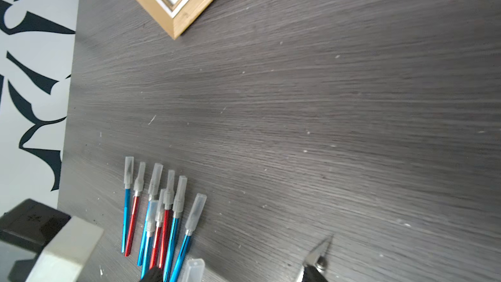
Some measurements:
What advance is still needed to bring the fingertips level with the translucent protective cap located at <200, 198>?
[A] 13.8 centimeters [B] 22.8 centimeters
[A]
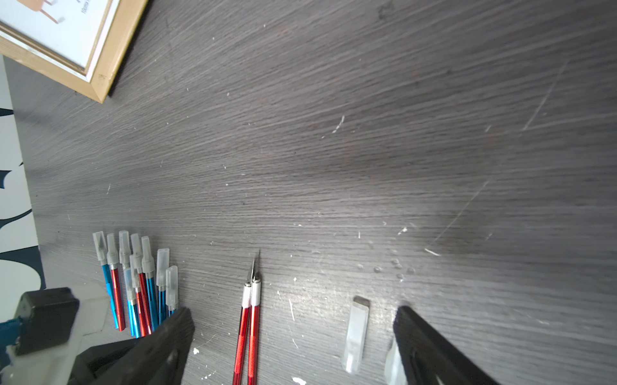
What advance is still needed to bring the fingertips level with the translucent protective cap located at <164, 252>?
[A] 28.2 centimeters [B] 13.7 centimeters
[B]
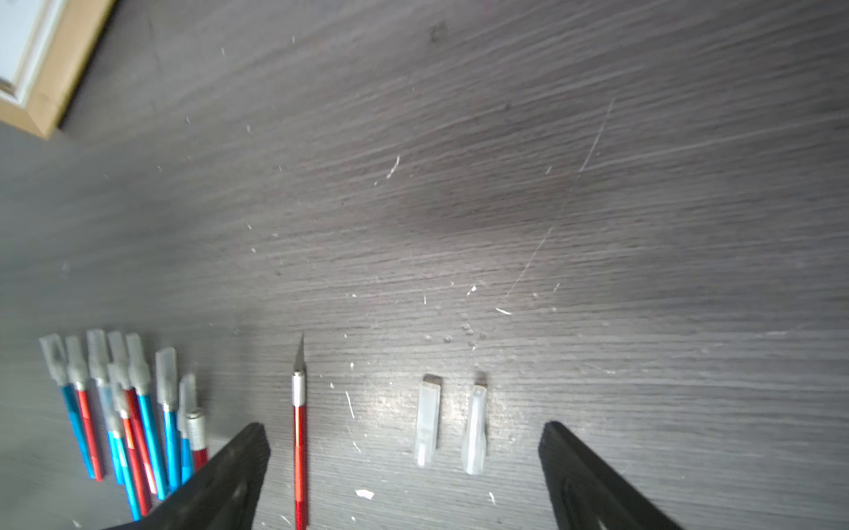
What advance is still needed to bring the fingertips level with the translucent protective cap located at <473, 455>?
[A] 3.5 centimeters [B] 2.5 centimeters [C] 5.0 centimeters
[A]
